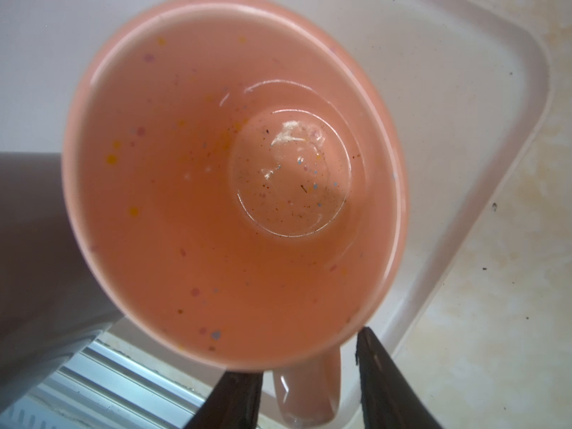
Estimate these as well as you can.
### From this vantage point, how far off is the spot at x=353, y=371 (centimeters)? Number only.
17.2

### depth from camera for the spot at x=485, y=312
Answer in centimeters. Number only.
14.6

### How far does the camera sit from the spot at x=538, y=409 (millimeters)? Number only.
152

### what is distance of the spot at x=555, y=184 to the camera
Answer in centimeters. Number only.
12.1

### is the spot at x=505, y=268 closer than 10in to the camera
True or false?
true

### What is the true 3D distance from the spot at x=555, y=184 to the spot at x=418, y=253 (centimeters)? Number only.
8.4

